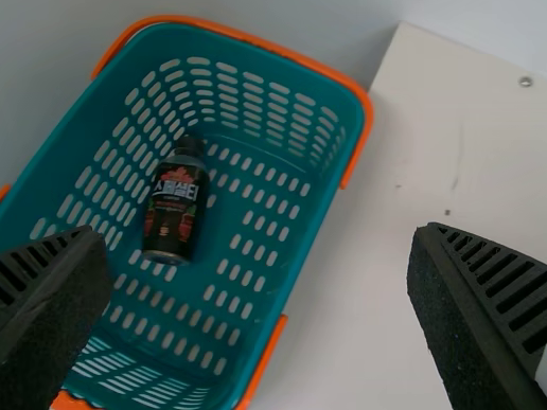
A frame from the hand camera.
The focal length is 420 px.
The estimated depth of the bottle at pixel x=175, y=201 from the camera is 50.8 cm.
The range from the camera to point x=127, y=313 is 52.8 cm.
Looking through the camera, point x=370, y=264 is about 40.9 cm away.
The teal basket at pixel x=299, y=217 and the bottle at pixel x=175, y=201 sit about 17.0 cm from each other.
Comparing point x=541, y=215 with the teal basket at pixel x=299, y=217, the nearer to the camera is point x=541, y=215.
From the viewpoint of this photo, point x=395, y=141 is 45.6 cm away.
Point x=172, y=140 appears at a camera distance of 56.3 cm.
